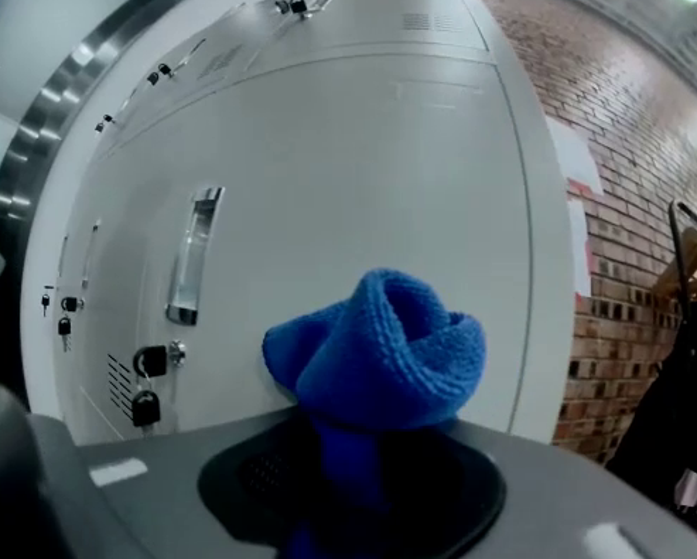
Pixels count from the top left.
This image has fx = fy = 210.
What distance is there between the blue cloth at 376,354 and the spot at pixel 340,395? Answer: 23 mm
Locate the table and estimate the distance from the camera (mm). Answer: I don't see the table anywhere in the frame.
